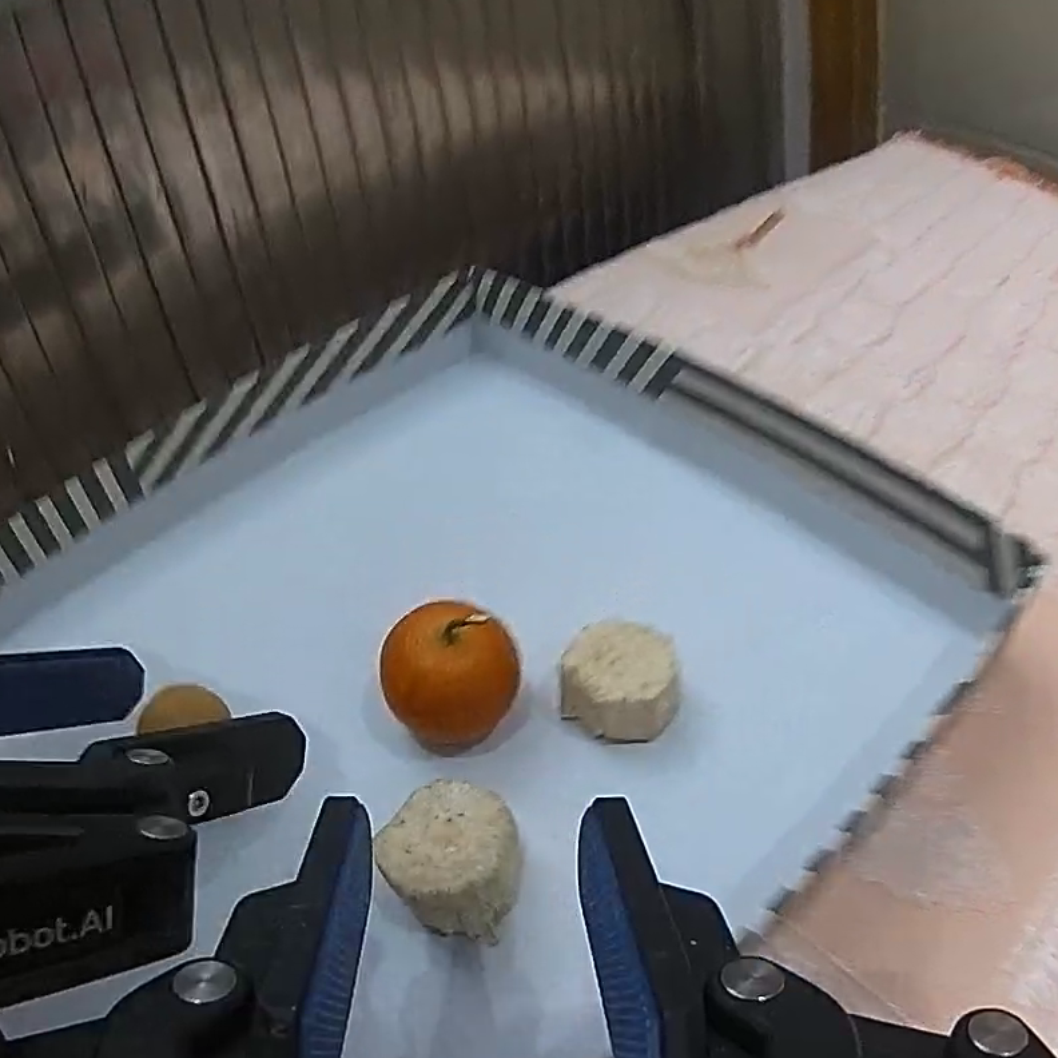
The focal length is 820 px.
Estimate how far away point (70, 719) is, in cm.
18.2
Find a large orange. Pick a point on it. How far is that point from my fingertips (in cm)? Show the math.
Where the fingertips would meet: pixel (465, 843), depth ≈ 12.9 cm
Large orange: pixel (450, 665), depth ≈ 17.7 cm
Forward = object depth - fingertip depth = 17.7 - 12.9 = 4.8 cm
Right of the fingertips ≈ -0.3 cm
Down from the fingertips ≈ -2.6 cm
Total distance = √(forward² + right² + down²) = √(4.8² + (-0.3)² + (-2.6)²) = 5.5 cm
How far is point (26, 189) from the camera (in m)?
0.302
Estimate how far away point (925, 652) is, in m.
0.190
